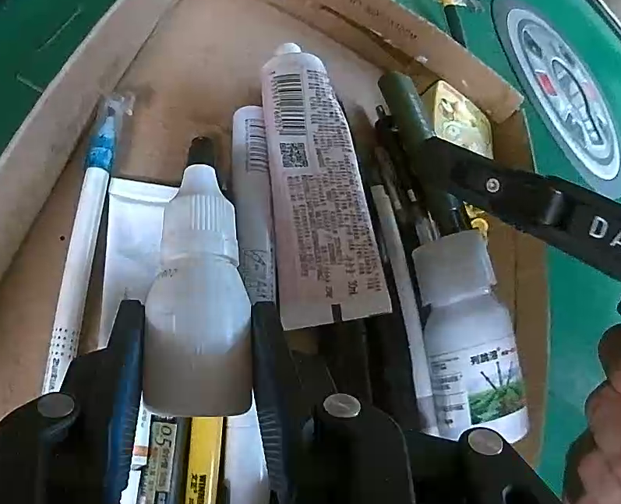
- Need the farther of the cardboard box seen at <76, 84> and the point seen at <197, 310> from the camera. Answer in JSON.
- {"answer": "cardboard box"}
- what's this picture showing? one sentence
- Black gripper jaws are around a small white plastic bottle above an open cardboard box of pens, tubes and other small items.
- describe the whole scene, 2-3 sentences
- An open cardboard box on a green surface holds pens, a pale pink tube with a barcode and QR code, and a white bottle with a plant picture on its label. Black gripper jaws frame a plain white bottle in the foreground, and another black arm-like part comes in from the right. Part of a hand shows at the right edge, and a round grey printed design is visible on the green surface at top right.
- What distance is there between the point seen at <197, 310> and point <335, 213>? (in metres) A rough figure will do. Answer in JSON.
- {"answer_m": 0.07}
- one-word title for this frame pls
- Gripping
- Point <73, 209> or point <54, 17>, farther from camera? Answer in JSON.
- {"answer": "point <54, 17>"}
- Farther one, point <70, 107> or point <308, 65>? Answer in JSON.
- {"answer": "point <308, 65>"}
